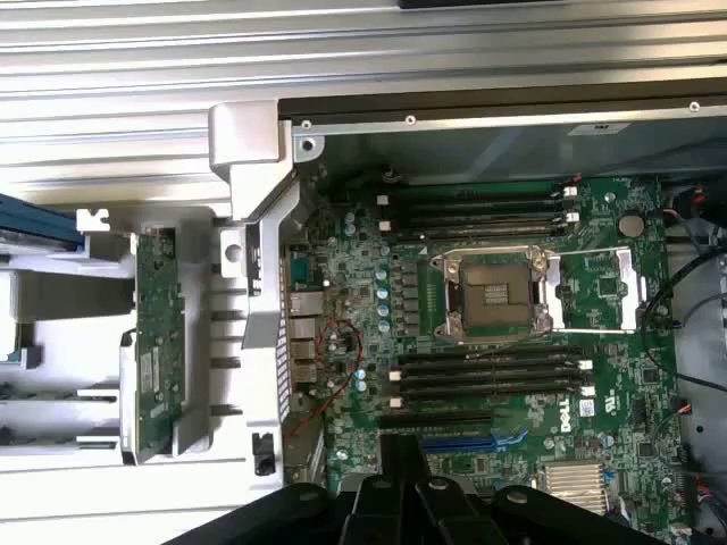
Q1. Tell me the distance from the viewpoint to the processor socket at (498, 298). A rough figure will do.
A1. Maybe 0.36 m.

Q2. What's the camera depth reading for the motherboard at (590, 273)? A rough figure will do.
A2. 0.36 m from the camera.

Q3. the depth at the point at (325, 367)? A rough figure will do.
A3. It's about 0.36 m away.

